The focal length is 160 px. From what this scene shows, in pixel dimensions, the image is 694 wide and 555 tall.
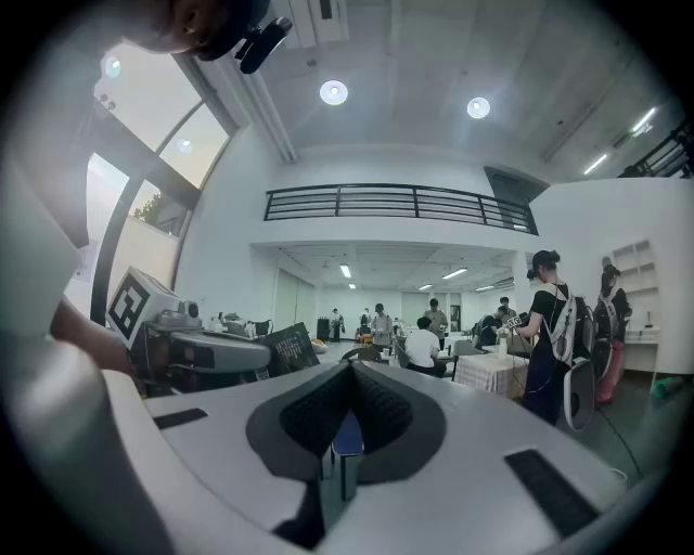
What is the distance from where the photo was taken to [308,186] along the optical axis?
131.04 inches

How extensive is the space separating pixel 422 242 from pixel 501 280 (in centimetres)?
578.5

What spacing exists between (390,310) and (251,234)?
18.040 feet

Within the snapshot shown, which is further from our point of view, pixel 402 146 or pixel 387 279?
pixel 387 279

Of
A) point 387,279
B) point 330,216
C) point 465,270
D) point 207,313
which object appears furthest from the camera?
point 387,279

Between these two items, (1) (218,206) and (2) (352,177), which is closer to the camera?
(1) (218,206)

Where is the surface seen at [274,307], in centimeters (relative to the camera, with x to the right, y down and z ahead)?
(-198.1, 74.2, 405.9)

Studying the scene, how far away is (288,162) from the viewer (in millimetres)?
3718

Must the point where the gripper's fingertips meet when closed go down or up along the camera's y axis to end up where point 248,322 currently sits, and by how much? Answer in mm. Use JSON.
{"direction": "down", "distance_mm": 622}

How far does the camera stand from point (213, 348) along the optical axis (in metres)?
0.117

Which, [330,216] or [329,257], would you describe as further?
[329,257]

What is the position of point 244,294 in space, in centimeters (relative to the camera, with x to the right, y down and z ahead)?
(-213.9, 30.8, 298.3)

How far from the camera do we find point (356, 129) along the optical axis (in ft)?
10.244

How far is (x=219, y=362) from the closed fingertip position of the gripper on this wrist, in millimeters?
115

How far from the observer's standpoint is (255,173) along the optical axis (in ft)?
9.620

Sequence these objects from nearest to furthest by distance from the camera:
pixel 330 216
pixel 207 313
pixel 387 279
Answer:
1. pixel 207 313
2. pixel 330 216
3. pixel 387 279

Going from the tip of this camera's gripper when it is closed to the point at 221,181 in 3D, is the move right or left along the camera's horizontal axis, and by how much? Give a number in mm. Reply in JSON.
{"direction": "left", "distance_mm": 2240}

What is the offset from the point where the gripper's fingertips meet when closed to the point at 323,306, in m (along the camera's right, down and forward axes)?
(-1.080, 1.053, 6.471)

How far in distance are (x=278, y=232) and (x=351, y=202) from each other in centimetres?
161.6

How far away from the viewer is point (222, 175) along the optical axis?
7.153 feet

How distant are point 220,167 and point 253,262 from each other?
1.967m

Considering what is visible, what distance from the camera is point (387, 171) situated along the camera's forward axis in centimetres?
343.6

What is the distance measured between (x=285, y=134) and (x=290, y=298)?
454.3 centimetres

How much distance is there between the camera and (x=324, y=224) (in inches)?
116.53

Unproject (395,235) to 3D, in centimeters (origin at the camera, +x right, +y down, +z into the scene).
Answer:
(80.1, -77.5, 283.0)

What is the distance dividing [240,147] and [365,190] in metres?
2.755

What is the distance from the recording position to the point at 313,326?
21.898 ft
